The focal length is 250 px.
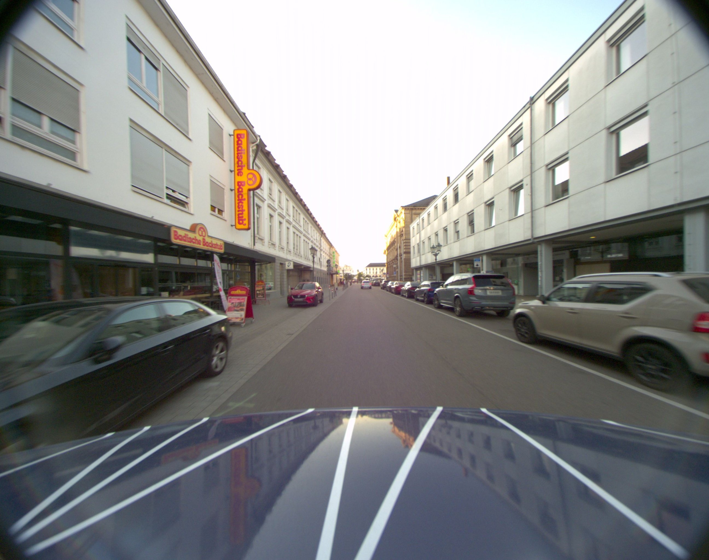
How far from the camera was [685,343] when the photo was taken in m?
3.03

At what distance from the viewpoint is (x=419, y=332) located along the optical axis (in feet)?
25.0

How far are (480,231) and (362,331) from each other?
664 inches

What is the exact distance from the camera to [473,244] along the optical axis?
21691 millimetres

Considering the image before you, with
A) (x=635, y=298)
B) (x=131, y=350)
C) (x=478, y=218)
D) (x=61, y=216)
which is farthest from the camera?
(x=478, y=218)

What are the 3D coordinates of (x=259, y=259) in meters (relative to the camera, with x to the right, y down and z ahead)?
(-5.49, -1.31, 14.11)

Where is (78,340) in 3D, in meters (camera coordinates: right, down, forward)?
(-3.58, 0.74, 3.21)

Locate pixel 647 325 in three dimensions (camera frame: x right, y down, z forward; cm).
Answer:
(401, 59, 343)

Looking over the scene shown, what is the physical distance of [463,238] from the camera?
23.7 metres

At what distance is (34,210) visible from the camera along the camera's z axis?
4.35 meters

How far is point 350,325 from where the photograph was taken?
9.18 metres

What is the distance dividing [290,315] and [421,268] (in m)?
33.6

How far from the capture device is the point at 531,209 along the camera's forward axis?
14.4 m

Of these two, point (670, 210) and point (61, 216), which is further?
point (670, 210)

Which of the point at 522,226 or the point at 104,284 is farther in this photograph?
the point at 522,226

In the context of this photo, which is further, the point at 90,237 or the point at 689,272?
the point at 689,272

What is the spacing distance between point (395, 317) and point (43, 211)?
9.91m

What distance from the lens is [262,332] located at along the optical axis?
848 centimetres

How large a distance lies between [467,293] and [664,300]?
19.2 ft

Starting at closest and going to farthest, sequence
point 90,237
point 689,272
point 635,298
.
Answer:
1. point 635,298
2. point 90,237
3. point 689,272

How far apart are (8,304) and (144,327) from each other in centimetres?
698

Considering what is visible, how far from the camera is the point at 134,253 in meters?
8.12

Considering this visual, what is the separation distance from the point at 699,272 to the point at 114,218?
1735 cm
